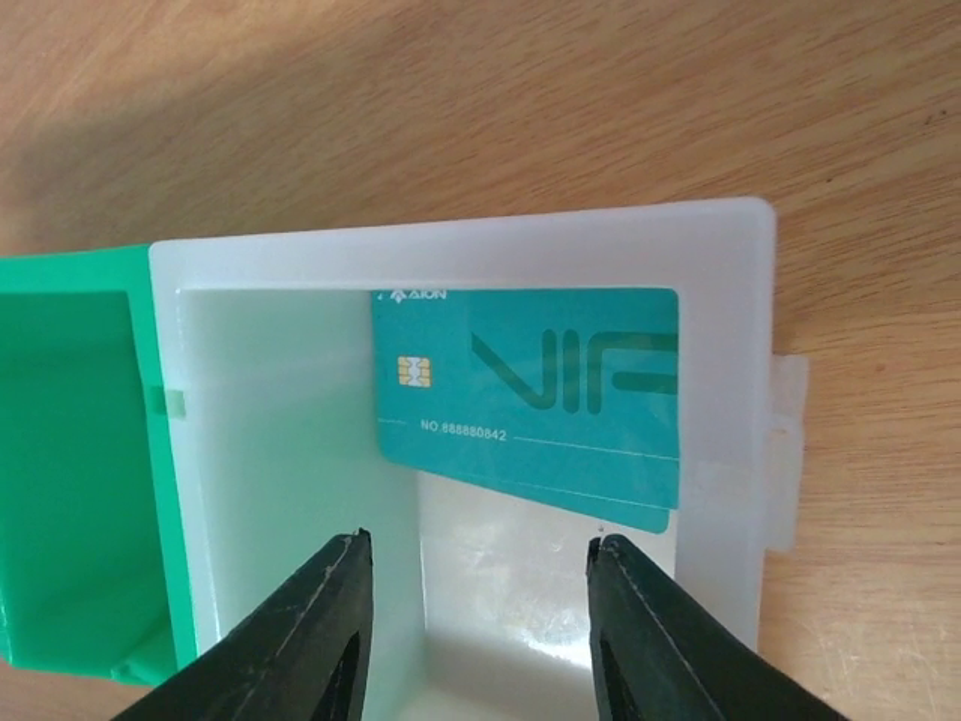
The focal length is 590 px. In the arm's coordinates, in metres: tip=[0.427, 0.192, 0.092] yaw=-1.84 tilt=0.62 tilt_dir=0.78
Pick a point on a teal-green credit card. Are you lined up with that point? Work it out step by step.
Teal-green credit card: at (529, 394)
Going straight down, the gripper lands at: (604, 467)
Gap right in the image ≈ -0.020 m
Gap up in the image ≈ 0.016 m
Image right, in the arm's axes = (cos(yaw), sin(yaw)) = (cos(-1.84), sin(-1.84)) = (-0.266, -0.964)
Image up, in the arm's axes = (-sin(yaw), cos(yaw)) = (0.964, -0.266)
Move = gap right × image right + gap up × image up = -0.020 × (-0.266, -0.964) + 0.016 × (0.964, -0.266) = (0.021, 0.015) m
Goal = tip + move = (0.427, 0.192) + (0.021, 0.015) = (0.448, 0.207) m
Distance to move = √(0.021² + 0.015²) = 0.026 m
Lined up (within 0.02 m)? 0.026 ≥ 0.02, so no
